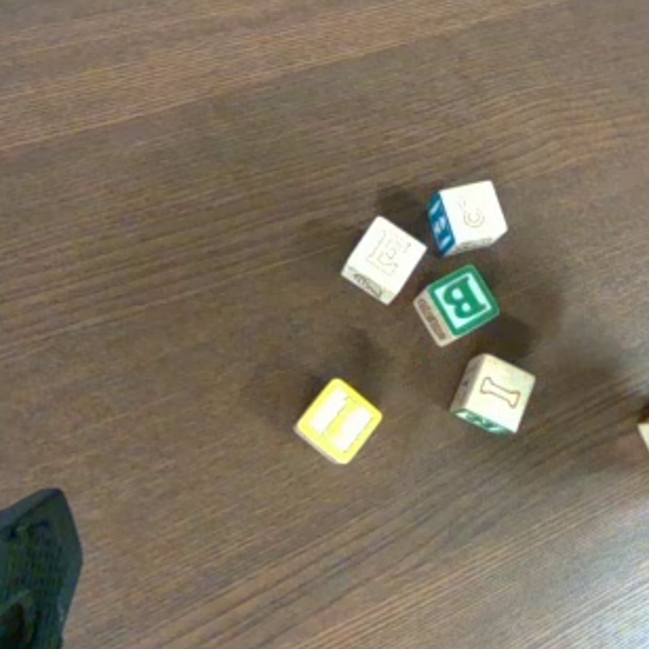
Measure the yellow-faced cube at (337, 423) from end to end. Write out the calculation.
Actual size ≈ 3.2 cm
Opposite edges: (317, 450), (359, 395)
Apparent size = √((359 - 317)² + (450 - 395)²) = 69 px
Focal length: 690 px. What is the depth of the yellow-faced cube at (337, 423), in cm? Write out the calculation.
Depth = focal length · actual size / apparent size = 690 · 3.2 / 69 = 32.0 cm
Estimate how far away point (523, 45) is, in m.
0.438
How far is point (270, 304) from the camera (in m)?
0.359
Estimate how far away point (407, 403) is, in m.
0.362
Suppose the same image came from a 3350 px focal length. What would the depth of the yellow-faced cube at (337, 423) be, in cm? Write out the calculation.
Depth = focal length · actual size / apparent size = 3350 · 3.2 / 69 = 155.4 cm
